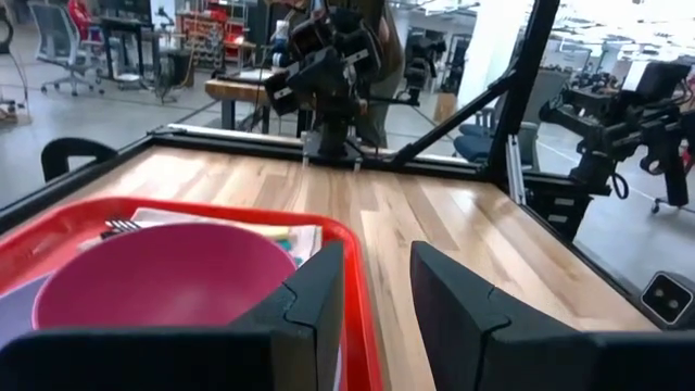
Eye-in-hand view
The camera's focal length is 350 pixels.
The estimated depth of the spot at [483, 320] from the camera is 6.2 cm.
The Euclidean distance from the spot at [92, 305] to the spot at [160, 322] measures 5.2 cm.
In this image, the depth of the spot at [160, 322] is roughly 27.5 cm.
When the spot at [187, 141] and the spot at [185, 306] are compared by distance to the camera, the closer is the spot at [185, 306].
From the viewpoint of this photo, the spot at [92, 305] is 23.7 cm away.
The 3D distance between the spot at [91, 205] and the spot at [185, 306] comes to 25.1 cm.
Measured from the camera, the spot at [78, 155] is 56.5 cm away.
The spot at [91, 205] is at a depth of 43.5 cm.
